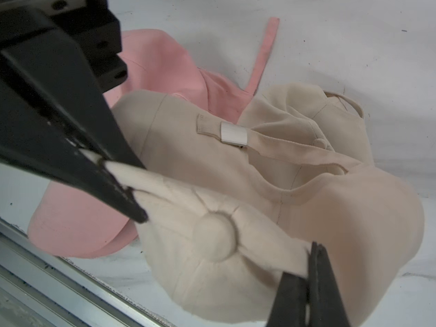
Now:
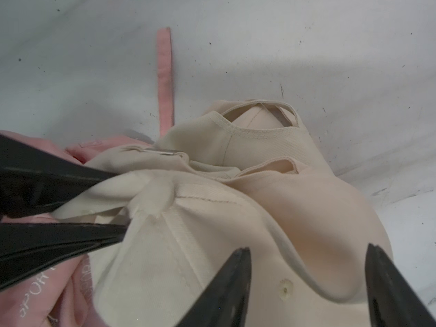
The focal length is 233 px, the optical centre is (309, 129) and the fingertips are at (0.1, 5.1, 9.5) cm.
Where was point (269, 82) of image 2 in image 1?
[337, 82]
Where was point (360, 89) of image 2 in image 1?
[397, 112]
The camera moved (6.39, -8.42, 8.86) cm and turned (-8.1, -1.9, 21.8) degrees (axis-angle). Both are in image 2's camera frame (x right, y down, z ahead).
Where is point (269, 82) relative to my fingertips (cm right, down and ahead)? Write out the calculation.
In image 1: (337, 82)
Lens distortion: small
Corrected for the turn = (337, 82) rotated by (8.1, 1.9, -21.8) degrees = (319, 38)
Parallax in x = 319 − 269 = 50 px
Pixels from centre = 319 − 309 = 10 px
Depth = (focal length × move right − pixels from centre × move ahead) ÷ parallax = (233 × 6.39 − 10 × 8.86) ÷ 50 = (1488.87 − 88.6) ÷ 50 = 1400.27 ÷ 50 = 28.0 cm
Right of the camera ≈ -4.7 cm
Down from the camera ≈ -5.3 cm
From the fingertips = (right, down, depth) − fingertips = (-4.7, -5.3, 28.0) − (0.1, 5.1, 9.5) = (-4.8, -10.4, 18.5) cm
Would closing now pinch that exact spot? no
